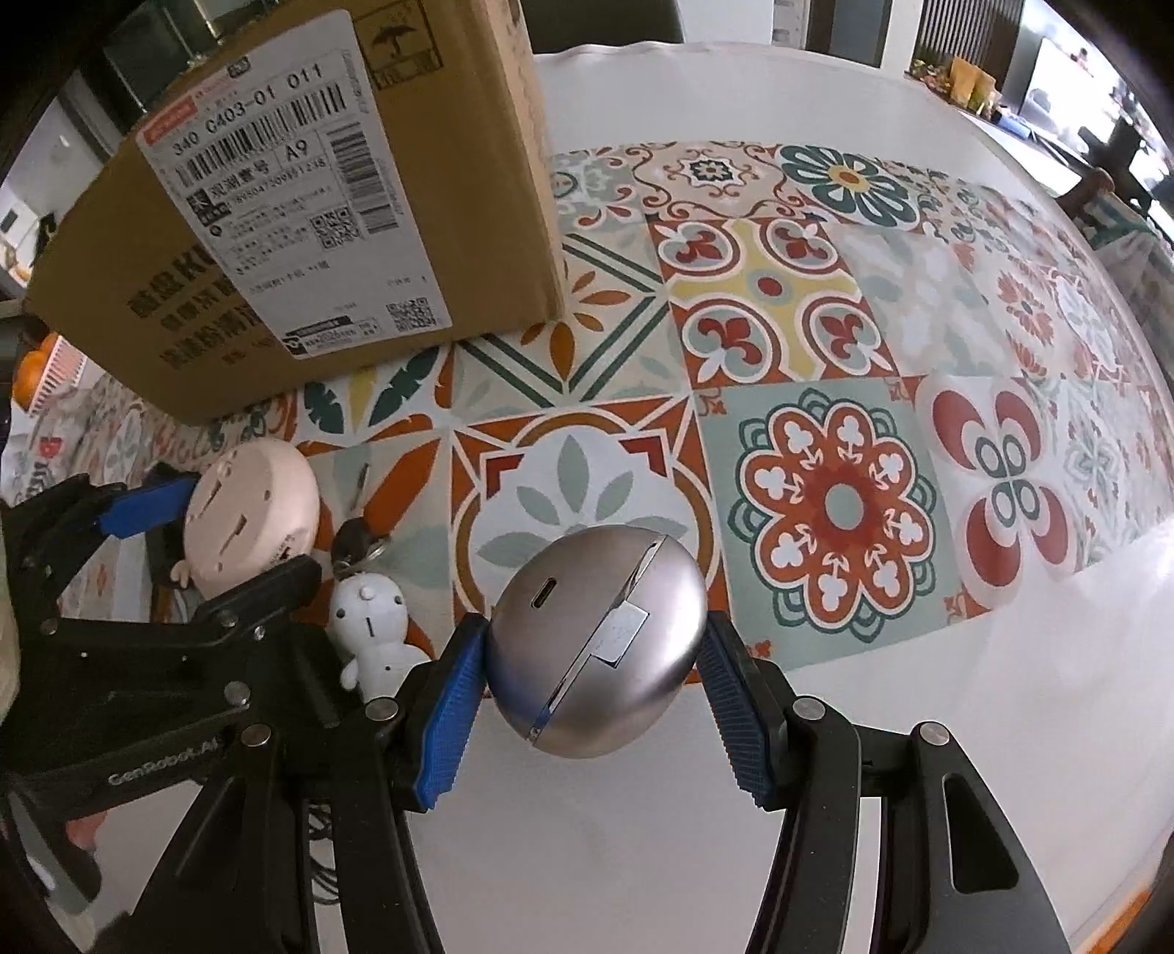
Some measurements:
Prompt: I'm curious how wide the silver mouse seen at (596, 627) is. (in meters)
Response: Roughly 0.050 meters

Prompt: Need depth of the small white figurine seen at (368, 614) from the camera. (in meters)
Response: Roughly 0.122 meters

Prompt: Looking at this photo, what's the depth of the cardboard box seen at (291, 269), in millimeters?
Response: Roughly 112 millimeters

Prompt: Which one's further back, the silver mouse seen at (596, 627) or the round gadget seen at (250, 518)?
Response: The round gadget

